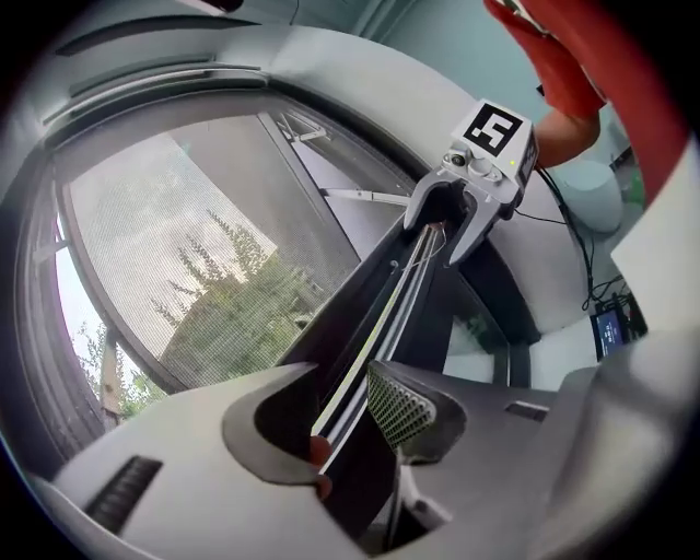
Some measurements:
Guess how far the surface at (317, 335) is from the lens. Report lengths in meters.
roughly 0.120m
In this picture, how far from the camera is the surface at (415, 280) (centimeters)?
roughly 18.2cm
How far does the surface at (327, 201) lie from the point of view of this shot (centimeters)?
roughly 56.3cm
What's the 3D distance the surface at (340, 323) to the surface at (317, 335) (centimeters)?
roughly 2.1cm
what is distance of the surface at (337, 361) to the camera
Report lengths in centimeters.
roughly 11.8cm
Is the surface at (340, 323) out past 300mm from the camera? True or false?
false
